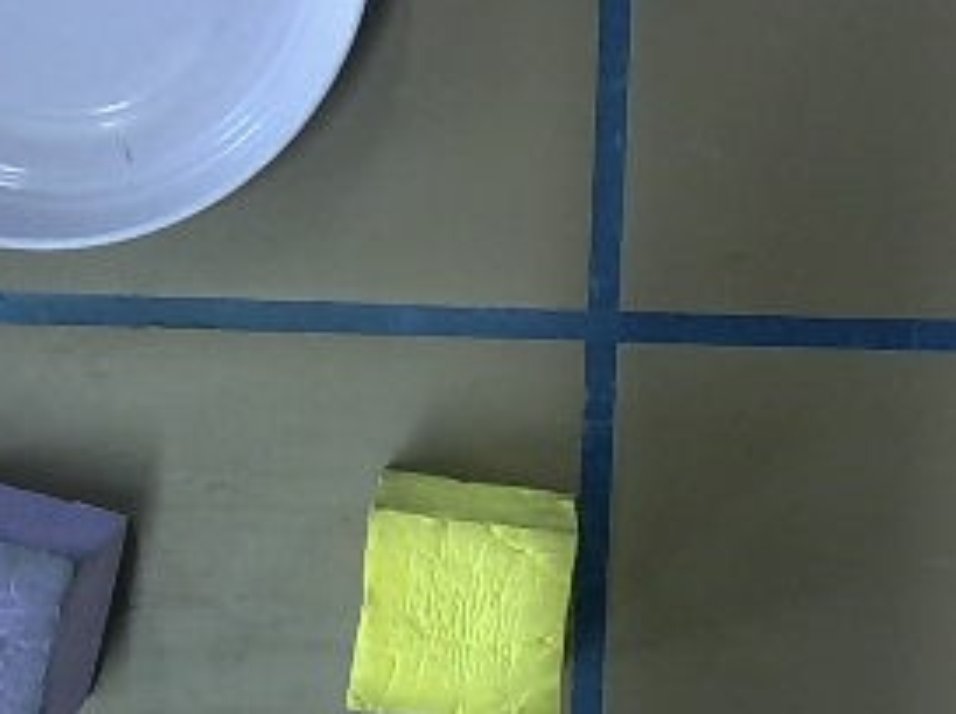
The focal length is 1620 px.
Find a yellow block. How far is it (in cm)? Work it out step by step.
Pixel: (470, 561)
Endpoints: (364, 589), (566, 614)
Apparent size = √((566 - 364)² + (614 - 589)²) = 204 px
True size ≈ 5.7 cm
Distance = focal length × true size / apparent size = 1620 × 5.7 / 204 = 45.3 cm
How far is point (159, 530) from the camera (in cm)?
51.3
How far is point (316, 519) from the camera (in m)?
0.513
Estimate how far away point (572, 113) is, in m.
0.502
